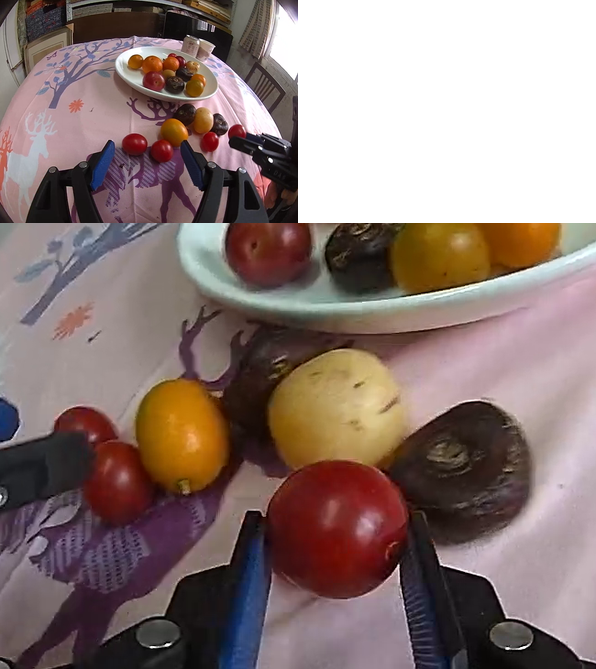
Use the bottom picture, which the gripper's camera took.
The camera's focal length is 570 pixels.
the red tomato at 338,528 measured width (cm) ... 2.8
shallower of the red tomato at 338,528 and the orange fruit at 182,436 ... red tomato
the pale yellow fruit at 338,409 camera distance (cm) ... 16.2
